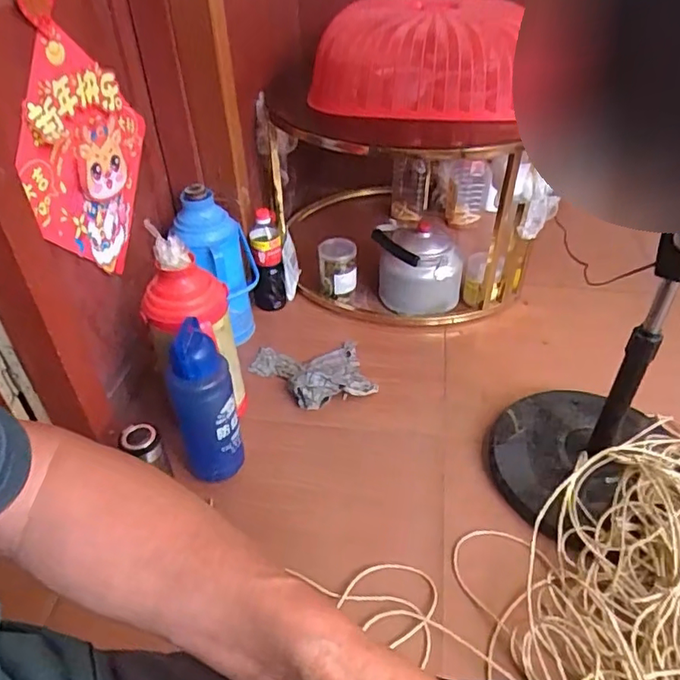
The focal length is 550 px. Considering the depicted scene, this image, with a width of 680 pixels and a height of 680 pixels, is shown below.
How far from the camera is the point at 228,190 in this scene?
1177mm

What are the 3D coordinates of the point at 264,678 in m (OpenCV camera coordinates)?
(-0.040, 0.181, 0.293)

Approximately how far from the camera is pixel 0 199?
2.102 ft

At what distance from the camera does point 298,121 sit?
3.900 ft

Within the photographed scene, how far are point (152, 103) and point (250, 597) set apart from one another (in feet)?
3.233

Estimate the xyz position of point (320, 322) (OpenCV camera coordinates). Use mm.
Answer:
(-48, -44, 1356)

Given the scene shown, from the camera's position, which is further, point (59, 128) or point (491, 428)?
point (491, 428)

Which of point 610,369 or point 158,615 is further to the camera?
point 610,369

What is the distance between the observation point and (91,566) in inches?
12.57

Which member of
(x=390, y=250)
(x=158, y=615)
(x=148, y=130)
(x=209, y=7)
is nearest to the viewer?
(x=158, y=615)

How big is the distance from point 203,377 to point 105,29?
62.2 cm

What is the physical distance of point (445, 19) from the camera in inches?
41.20

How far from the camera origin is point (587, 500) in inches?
39.53

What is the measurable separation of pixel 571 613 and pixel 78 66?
1.070 m

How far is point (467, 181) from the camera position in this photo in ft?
5.231

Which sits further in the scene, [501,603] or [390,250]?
[390,250]

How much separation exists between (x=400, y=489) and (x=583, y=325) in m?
0.613

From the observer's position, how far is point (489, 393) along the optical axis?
1156 mm

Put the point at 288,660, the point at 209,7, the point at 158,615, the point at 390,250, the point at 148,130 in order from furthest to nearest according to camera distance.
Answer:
the point at 390,250 → the point at 148,130 → the point at 209,7 → the point at 158,615 → the point at 288,660

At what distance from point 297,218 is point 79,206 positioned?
0.811m

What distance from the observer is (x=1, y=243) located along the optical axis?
67.1 cm

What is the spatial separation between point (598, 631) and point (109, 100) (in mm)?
1081

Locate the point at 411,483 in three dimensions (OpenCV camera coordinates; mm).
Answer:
(131, 263, 1000)
